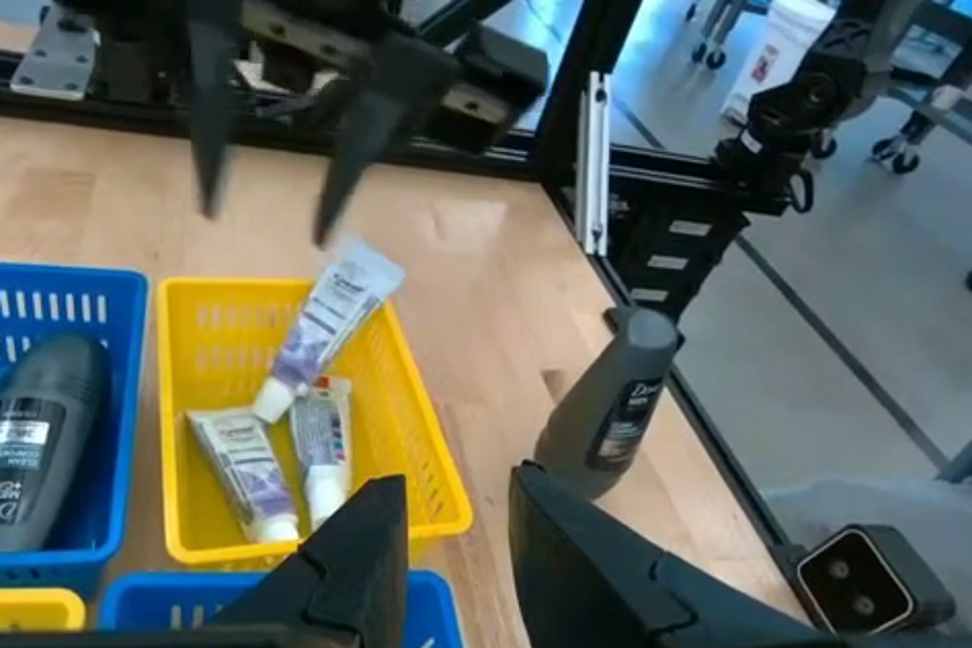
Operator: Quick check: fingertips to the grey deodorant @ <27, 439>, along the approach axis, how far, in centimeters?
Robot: 13.7 cm.
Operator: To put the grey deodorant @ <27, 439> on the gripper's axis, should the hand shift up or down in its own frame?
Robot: Down.
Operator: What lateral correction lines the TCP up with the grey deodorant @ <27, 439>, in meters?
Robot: 0.153 m to the left.
